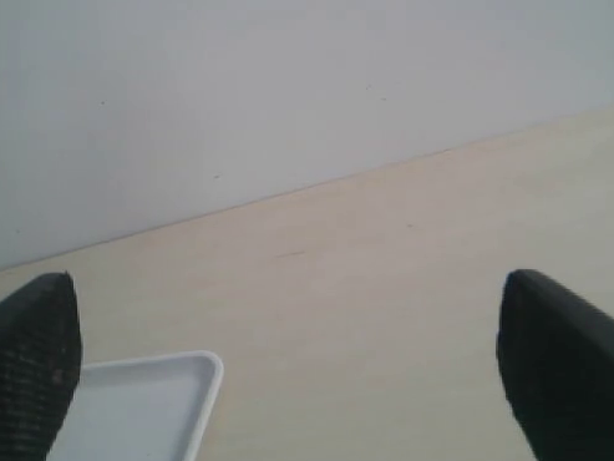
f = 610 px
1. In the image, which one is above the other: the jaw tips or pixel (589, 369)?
the jaw tips
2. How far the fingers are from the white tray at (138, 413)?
38.3 cm
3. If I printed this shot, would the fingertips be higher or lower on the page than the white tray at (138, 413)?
higher
